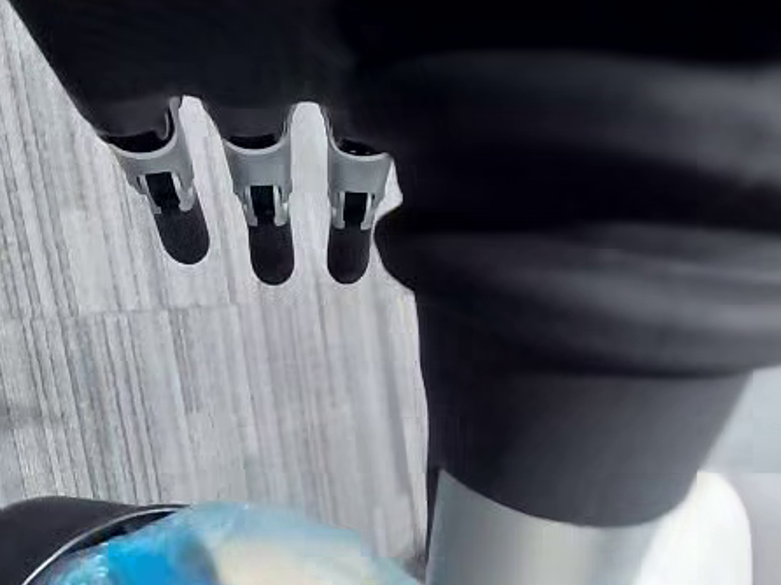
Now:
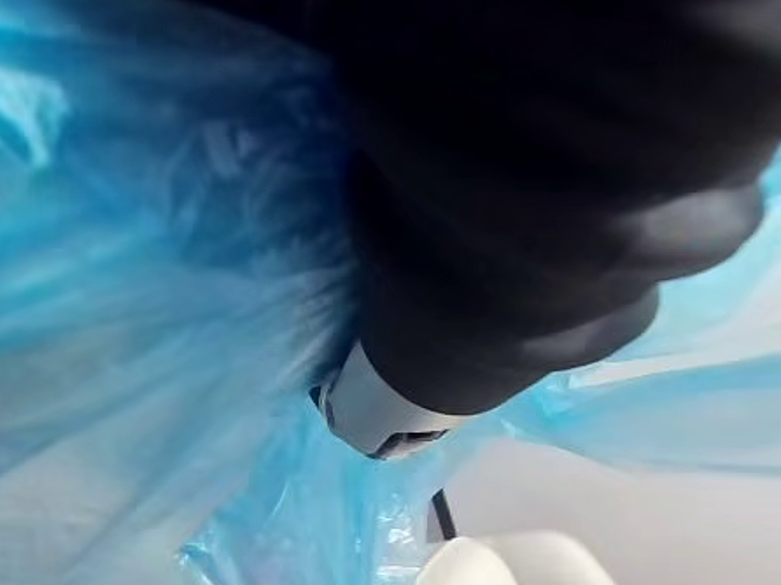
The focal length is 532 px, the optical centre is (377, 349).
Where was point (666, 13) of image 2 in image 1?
on the gripper
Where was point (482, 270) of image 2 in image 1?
on the gripper
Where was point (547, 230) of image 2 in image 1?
on the gripper
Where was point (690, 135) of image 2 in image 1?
on the gripper
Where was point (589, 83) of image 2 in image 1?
on the gripper
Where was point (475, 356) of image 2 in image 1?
on the gripper
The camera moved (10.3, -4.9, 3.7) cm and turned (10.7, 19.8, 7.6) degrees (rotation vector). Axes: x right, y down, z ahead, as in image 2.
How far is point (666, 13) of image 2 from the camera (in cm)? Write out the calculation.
Match in image 1: it moves with the camera, so can't triangulate
Depth ≈ 3.9 cm
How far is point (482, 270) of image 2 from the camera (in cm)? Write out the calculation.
Match in image 1: it moves with the camera, so can't triangulate
Depth ≈ 6.7 cm
